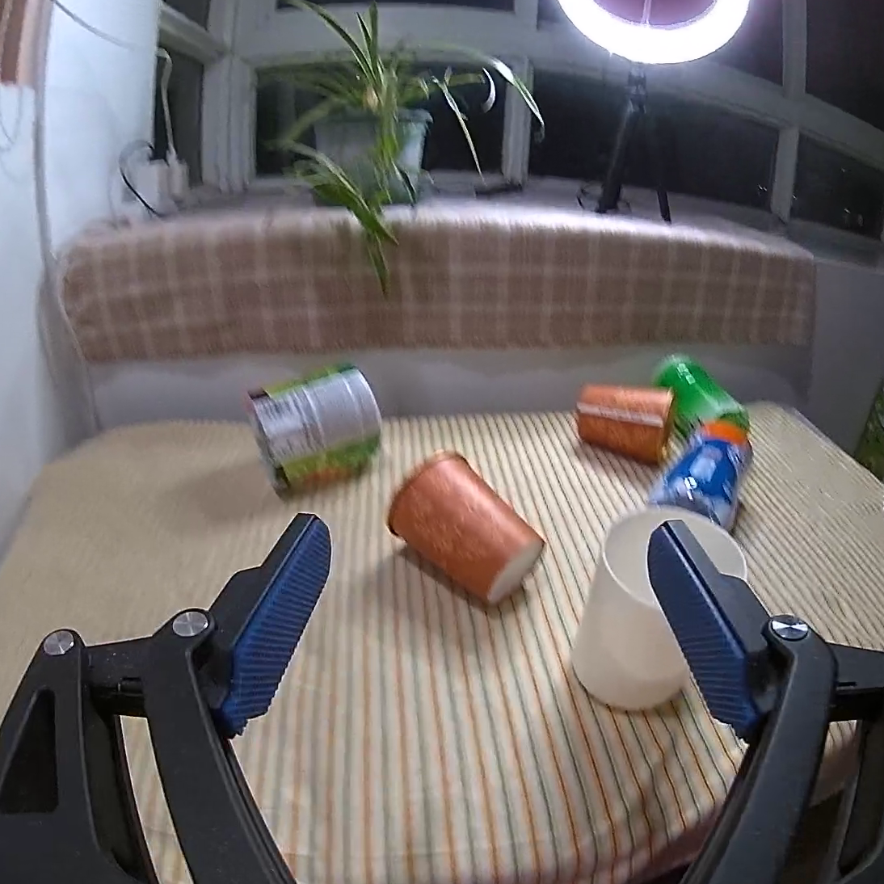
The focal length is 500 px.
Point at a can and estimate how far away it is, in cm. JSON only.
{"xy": [318, 424], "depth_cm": 36.6}
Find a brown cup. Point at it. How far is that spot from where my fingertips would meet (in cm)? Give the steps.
Where the fingertips would meet: at (482, 523), depth ≈ 13.1 cm
Brown cup: at (448, 515), depth ≈ 29.3 cm
Ahead = object depth - fingertip depth = 29.3 - 13.1 = 16.2 cm
Right of the fingertips ≈ -2.1 cm
Down from the fingertips ≈ 3.9 cm
Total distance = sqrt(ahead^2 + right^2 + down^2) = sqrt(16.2^2 + (-2.1)^2 + 3.9^2) = 16.8 cm
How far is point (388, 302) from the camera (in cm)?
48.7
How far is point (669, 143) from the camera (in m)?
1.226
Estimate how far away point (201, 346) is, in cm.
46.5
